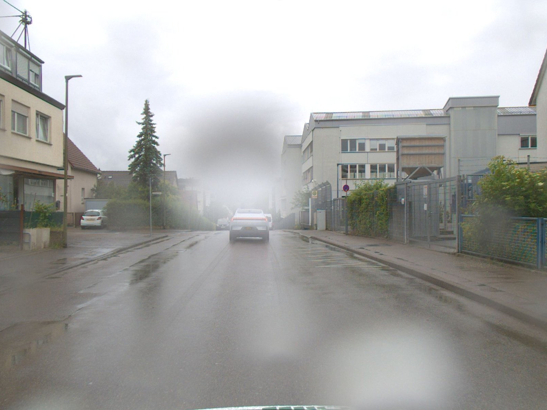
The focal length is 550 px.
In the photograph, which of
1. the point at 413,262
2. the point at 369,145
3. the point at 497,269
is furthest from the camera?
the point at 369,145

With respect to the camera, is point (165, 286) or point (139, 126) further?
point (139, 126)

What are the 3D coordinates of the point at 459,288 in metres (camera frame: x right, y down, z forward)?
(3.36, 1.43, 9.91)

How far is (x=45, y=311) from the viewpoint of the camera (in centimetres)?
844

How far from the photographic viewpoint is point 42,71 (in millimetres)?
29191

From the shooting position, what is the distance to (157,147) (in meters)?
50.4

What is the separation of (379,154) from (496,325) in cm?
6594

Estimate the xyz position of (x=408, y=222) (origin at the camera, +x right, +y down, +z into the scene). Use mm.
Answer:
(5190, 641, 21176)

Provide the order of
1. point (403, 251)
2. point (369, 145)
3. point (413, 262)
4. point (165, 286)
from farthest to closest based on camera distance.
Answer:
point (369, 145) → point (403, 251) → point (413, 262) → point (165, 286)

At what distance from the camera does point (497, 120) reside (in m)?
69.1

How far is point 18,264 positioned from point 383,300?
34.7 feet

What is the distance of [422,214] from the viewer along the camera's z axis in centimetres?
1960

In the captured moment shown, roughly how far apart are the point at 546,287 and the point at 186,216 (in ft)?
168

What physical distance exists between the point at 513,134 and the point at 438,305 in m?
67.3

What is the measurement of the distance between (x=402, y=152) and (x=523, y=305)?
21711 millimetres

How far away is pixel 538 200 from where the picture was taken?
12.7 metres

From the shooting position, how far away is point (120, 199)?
154ft

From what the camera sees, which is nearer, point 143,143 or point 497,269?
point 497,269

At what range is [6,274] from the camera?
13124 mm

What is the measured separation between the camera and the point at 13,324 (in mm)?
7680

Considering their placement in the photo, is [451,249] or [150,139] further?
[150,139]

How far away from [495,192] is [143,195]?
38.1m

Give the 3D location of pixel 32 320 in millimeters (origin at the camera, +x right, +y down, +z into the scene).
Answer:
(-3371, 1543, 7761)
